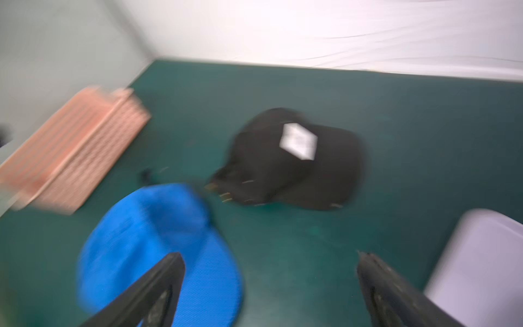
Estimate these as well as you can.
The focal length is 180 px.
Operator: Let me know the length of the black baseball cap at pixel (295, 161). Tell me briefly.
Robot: About 24.2 cm, I think.
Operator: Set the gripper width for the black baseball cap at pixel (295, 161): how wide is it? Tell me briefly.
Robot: 16.0 cm wide.
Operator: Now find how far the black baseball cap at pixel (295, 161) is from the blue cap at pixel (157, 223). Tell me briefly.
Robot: 24.8 cm or so.
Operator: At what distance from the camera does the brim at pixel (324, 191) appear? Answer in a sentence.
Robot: Its depth is about 31.2 cm.
